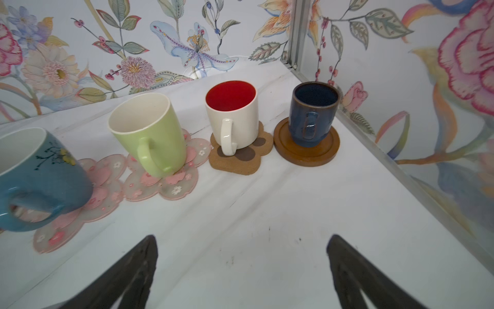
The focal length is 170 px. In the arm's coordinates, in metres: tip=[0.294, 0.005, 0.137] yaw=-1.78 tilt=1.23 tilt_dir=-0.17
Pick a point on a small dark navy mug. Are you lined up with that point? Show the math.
Small dark navy mug: at (316, 98)
Spot straight below the gripper: (250, 282)
Error right in the image ≈ 0.119 m
Error up in the image ≈ 0.209 m
Image right, in the arm's axes = (cos(yaw), sin(yaw)) = (cos(-1.78), sin(-1.78)) = (-0.208, -0.978)
Image up, in the arm's axes = (-sin(yaw), cos(yaw)) = (0.978, -0.208)
Move = error right * image right + error up * image up = 0.119 * (-0.208, -0.978) + 0.209 * (0.978, -0.208) = (0.180, -0.160) m
Goal = tip + move = (0.294, 0.005) + (0.180, -0.160) = (0.474, -0.155) m
Length of the move = sqrt(0.180^2 + (-0.160)^2) = 0.241 m
Lined up (within 0.02 m)? 0.241 >= 0.02, so no
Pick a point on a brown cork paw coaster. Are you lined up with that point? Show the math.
Brown cork paw coaster: at (242, 163)
Spot straight below the gripper: (250, 282)
Error right in the image ≈ -0.004 m
Error up in the image ≈ 0.146 m
Image right, in the arm's axes = (cos(yaw), sin(yaw)) = (cos(-1.78), sin(-1.78)) = (-0.208, -0.978)
Image up, in the arm's axes = (-sin(yaw), cos(yaw)) = (0.978, -0.208)
Move = error right * image right + error up * image up = -0.004 * (-0.208, -0.978) + 0.146 * (0.978, -0.208) = (0.144, -0.026) m
Goal = tip + move = (0.294, 0.005) + (0.144, -0.026) = (0.438, -0.021) m
Length of the move = sqrt(0.144^2 + (-0.026)^2) = 0.146 m
Lined up (within 0.02 m)? 0.146 >= 0.02, so no
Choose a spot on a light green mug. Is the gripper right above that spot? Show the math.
Light green mug: at (143, 120)
Spot straight below the gripper: (250, 282)
Error right in the image ≈ -0.154 m
Error up in the image ≈ 0.184 m
Image right, in the arm's axes = (cos(yaw), sin(yaw)) = (cos(-1.78), sin(-1.78)) = (-0.208, -0.978)
Image up, in the arm's axes = (-sin(yaw), cos(yaw)) = (0.978, -0.208)
Move = error right * image right + error up * image up = -0.154 * (-0.208, -0.978) + 0.184 * (0.978, -0.208) = (0.212, 0.112) m
Goal = tip + move = (0.294, 0.005) + (0.212, 0.112) = (0.506, 0.117) m
Length of the move = sqrt(0.212^2 + 0.112^2) = 0.240 m
Lined up (within 0.02 m)? 0.240 >= 0.02, so no
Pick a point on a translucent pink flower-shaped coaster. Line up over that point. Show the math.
Translucent pink flower-shaped coaster: at (143, 186)
Spot straight below the gripper: (250, 282)
Error right in the image ≈ -0.167 m
Error up in the image ≈ 0.121 m
Image right, in the arm's axes = (cos(yaw), sin(yaw)) = (cos(-1.78), sin(-1.78)) = (-0.208, -0.978)
Image up, in the arm's axes = (-sin(yaw), cos(yaw)) = (0.978, -0.208)
Move = error right * image right + error up * image up = -0.167 * (-0.208, -0.978) + 0.121 * (0.978, -0.208) = (0.153, 0.138) m
Goal = tip + move = (0.294, 0.005) + (0.153, 0.138) = (0.447, 0.143) m
Length of the move = sqrt(0.153^2 + 0.138^2) = 0.206 m
Already lined up (within 0.02 m)? 0.206 >= 0.02, so no
